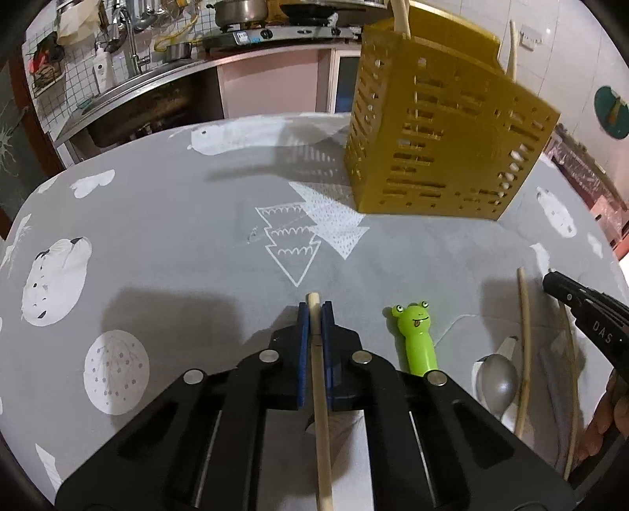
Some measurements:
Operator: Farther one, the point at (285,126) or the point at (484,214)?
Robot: The point at (285,126) is the more distant one.
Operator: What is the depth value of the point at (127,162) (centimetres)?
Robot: That's 20.7cm.
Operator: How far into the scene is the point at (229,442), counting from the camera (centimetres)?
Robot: 3.9cm from the camera.
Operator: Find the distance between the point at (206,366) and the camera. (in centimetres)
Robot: Maybe 11.0cm.
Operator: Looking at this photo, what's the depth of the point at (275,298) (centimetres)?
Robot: 13.5cm, roughly.
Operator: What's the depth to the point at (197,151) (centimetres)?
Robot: Around 21.0cm.
